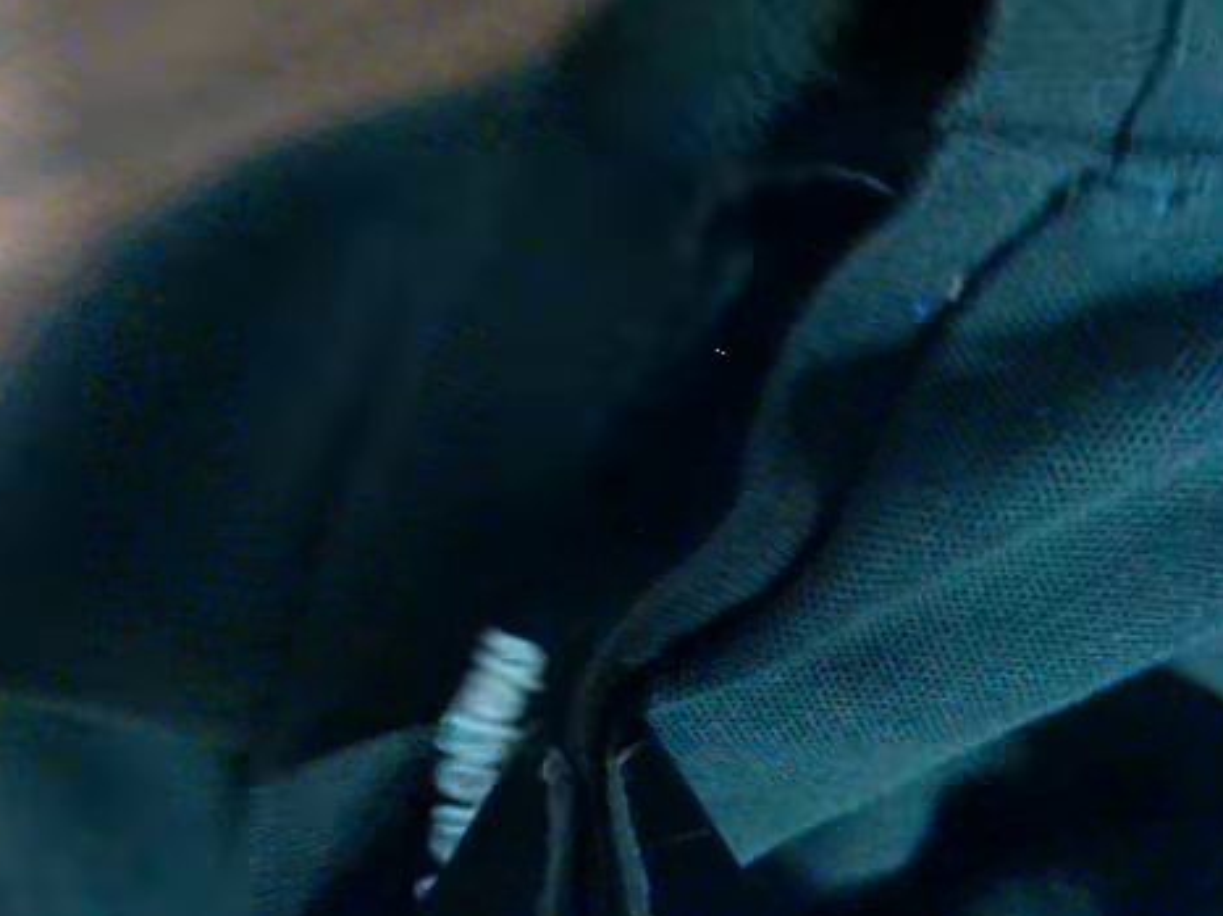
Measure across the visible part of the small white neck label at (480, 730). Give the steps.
True span ≈ 2.9 cm
Edge pixels: (428, 839), (525, 638)
Apparent span = √((525 - 428)² + (839 - 638)²) = 223 px
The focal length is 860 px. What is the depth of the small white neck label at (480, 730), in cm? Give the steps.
Distance = focal length × true span / apparent span = 860 × 2.9 / 223 = 11.2 cm
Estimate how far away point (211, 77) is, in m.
0.096
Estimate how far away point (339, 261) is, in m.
0.100
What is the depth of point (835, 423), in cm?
10.6
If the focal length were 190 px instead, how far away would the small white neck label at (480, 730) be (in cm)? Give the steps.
Distance = focal length × true span / apparent span = 190 × 2.9 / 223 = 2.5 cm
